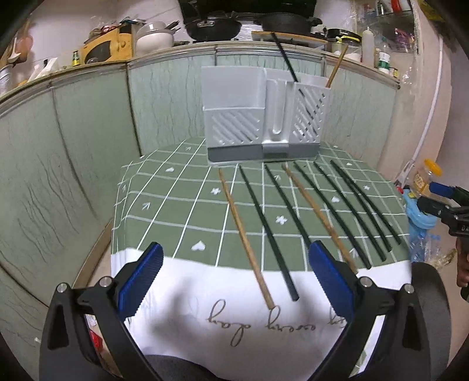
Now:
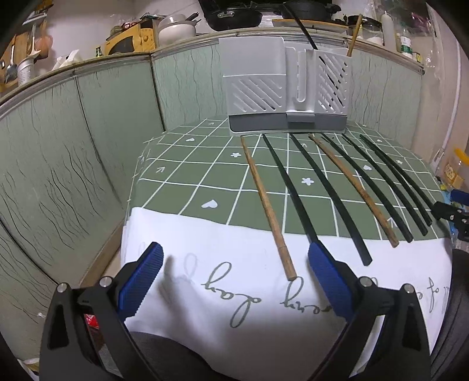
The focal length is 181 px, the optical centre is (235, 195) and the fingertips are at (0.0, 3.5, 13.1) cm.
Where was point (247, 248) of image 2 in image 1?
[235, 286]
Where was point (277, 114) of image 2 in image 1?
[253, 145]
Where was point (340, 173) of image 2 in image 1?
[310, 208]
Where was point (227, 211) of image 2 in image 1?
[214, 253]
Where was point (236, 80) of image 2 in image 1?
[216, 114]
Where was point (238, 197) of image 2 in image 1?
[222, 239]
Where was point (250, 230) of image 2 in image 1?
[235, 270]
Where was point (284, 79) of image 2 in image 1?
[263, 112]
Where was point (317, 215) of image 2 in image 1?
[289, 254]
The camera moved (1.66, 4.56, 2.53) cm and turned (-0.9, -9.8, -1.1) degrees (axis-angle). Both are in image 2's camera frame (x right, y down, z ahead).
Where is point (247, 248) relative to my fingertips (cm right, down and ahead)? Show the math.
In image 1: (235, 286)
Lens distortion: too large to triangulate
Depth ≈ 13.3 cm
Right of the camera ≈ 1.0 cm
Down from the camera ≈ 4.1 cm
Offset = (right, down, depth) − fingertips = (1.0, 4.1, 13.3) − (0.0, 3.5, 13.1) = (1.0, 0.6, 0.2) cm
Between the fingers? yes
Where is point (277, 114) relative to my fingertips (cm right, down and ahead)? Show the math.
In image 1: (253, 145)
Lens distortion: too large to triangulate
Depth ≈ 28.5 cm
Right of the camera ≈ 7.3 cm
Down from the camera ≈ -14.1 cm
Offset = (right, down, depth) − fingertips = (7.3, -14.1, 28.5) − (0.0, 3.5, 13.1) = (7.3, -17.6, 15.4) cm
Between the fingers? no
